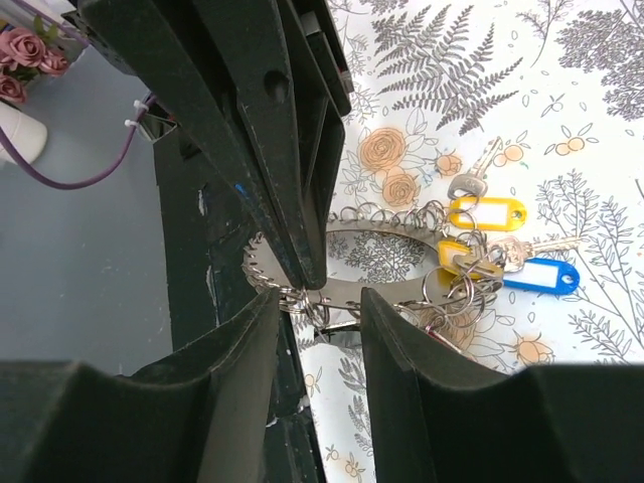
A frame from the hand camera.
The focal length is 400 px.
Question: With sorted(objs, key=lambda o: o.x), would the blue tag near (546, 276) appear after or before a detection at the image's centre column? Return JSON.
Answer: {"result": "after"}

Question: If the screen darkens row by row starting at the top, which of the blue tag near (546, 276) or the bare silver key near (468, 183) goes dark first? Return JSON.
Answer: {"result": "the bare silver key"}

